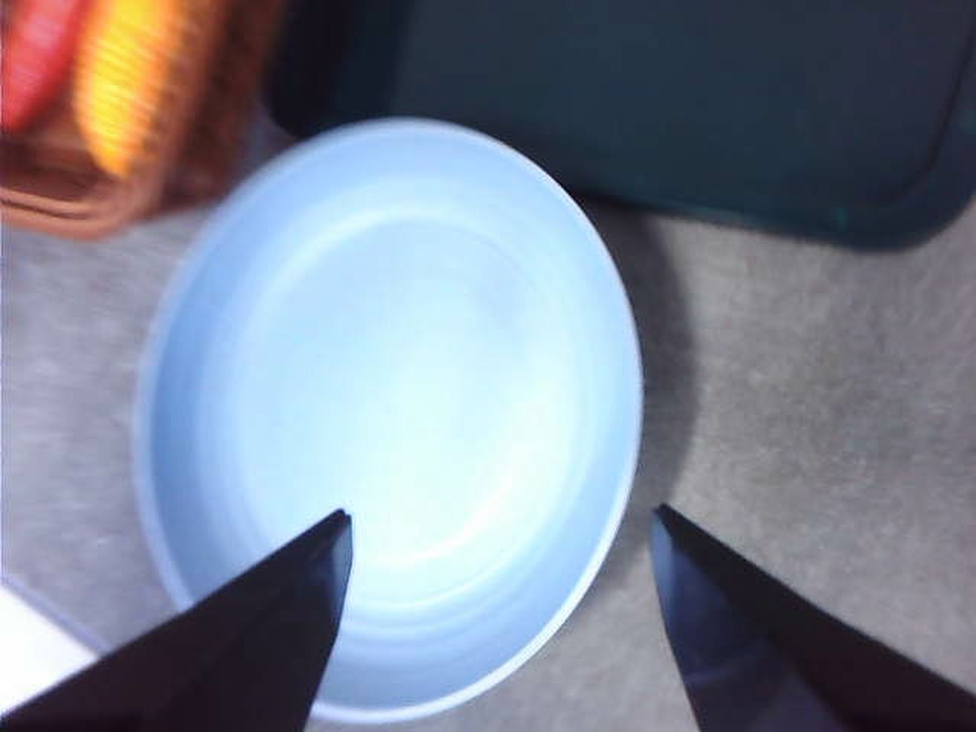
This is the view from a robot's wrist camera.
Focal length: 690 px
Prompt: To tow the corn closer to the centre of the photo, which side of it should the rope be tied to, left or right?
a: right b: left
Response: a: right

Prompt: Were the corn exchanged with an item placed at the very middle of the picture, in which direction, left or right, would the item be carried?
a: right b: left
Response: b: left

